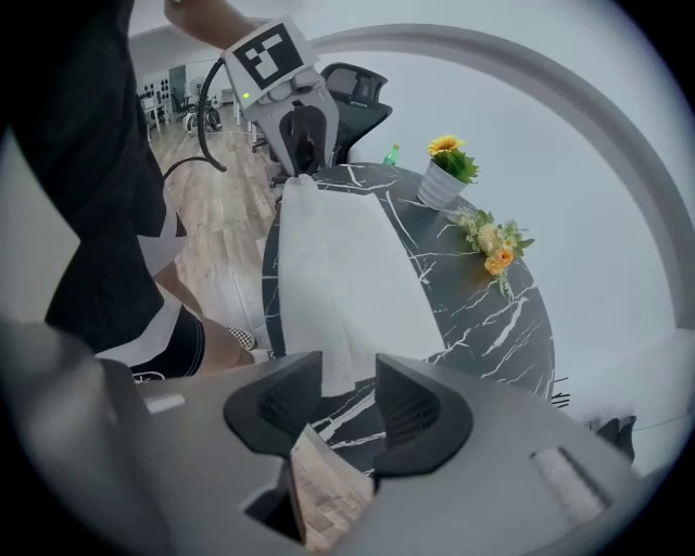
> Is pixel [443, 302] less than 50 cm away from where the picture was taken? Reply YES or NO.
YES
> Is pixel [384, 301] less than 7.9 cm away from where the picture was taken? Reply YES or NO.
NO
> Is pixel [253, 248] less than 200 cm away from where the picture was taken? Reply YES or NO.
YES
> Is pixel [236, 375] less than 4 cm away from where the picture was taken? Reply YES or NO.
NO
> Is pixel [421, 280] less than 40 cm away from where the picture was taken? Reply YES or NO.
YES
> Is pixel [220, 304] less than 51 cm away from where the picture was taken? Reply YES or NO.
NO
